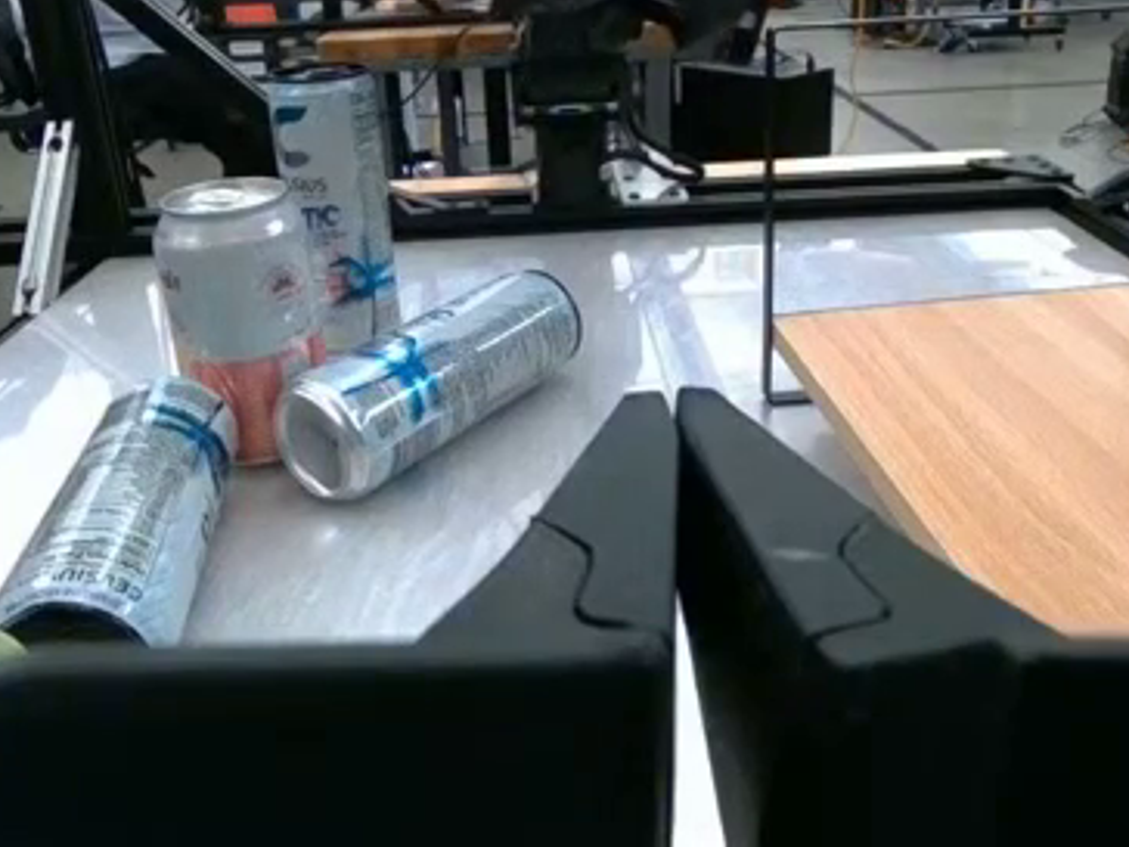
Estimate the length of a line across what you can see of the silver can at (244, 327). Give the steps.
True size ≈ 12.7 cm
Edges: (218, 180), (269, 461)
Size in the image = sqrt((269 - 218)^2 + (461 - 180)^2) = 286 px
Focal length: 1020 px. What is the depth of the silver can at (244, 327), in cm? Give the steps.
Distance = focal length * true size / size in the image = 1020 * 12.7 / 286 = 45.3 cm
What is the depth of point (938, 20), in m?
3.872
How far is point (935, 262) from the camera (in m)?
0.666
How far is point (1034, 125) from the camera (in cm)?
309.1
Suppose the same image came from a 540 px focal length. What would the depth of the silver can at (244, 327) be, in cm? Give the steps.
Distance = focal length * true size / size in the image = 540 * 12.7 / 286 = 24.0 cm
